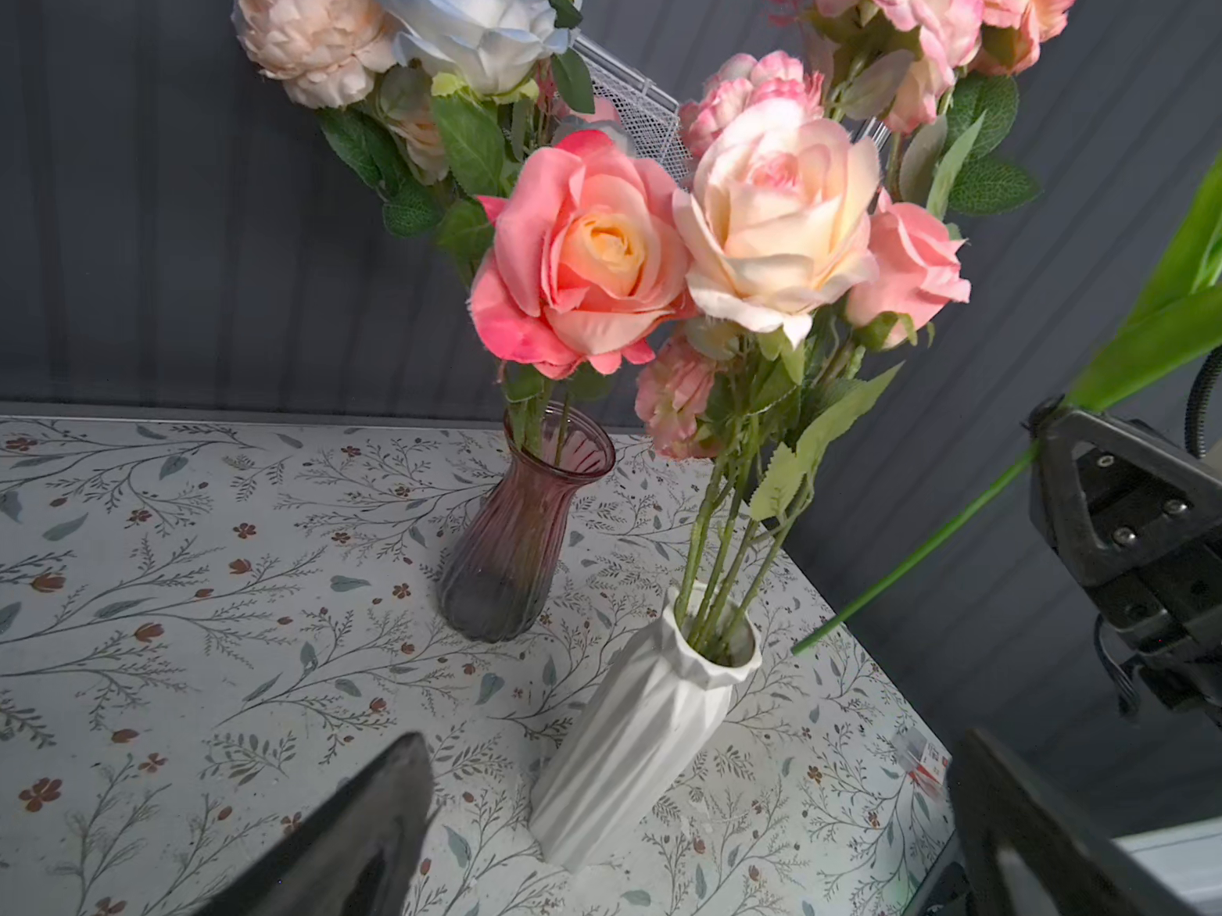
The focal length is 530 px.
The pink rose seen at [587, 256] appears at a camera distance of one hundred eighty-one millimetres.
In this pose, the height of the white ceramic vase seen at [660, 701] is two hundred twenty-eight millimetres.
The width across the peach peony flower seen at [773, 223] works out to sixty-eight millimetres.
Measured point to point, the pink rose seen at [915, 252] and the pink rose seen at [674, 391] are one hundred twenty-five millimetres apart.
